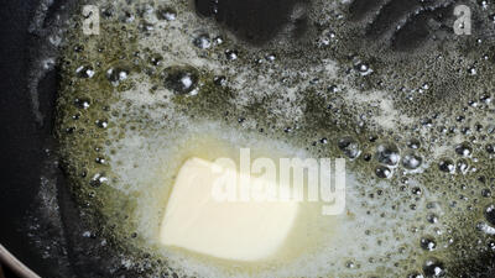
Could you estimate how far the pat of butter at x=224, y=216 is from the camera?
35.5 cm
